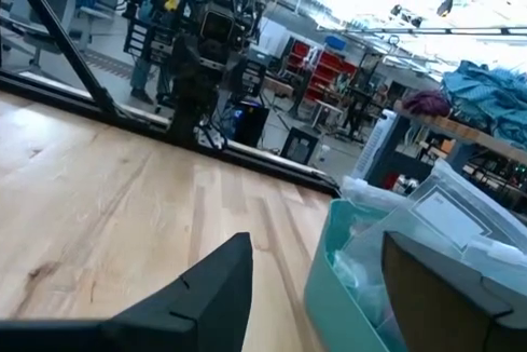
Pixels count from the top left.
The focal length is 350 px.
To land the fingertips on the bowl at (360, 313), translate the gripper 5 centimetres to the right, 15 centimetres down and 15 centimetres forward.
